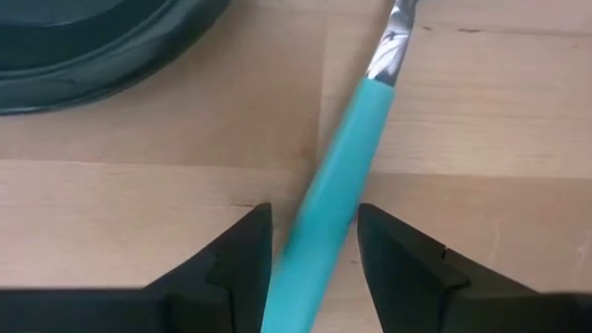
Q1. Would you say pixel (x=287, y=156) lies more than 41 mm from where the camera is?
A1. yes

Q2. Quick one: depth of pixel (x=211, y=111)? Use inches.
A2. That's 3.7 in.

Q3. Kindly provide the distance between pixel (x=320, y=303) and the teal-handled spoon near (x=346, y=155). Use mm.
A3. Straight line: 48 mm.

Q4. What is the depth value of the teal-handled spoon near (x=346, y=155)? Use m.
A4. Estimated at 0.097 m.

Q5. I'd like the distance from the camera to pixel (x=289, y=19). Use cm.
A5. Close to 9.1 cm.

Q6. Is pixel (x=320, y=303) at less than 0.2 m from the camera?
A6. yes

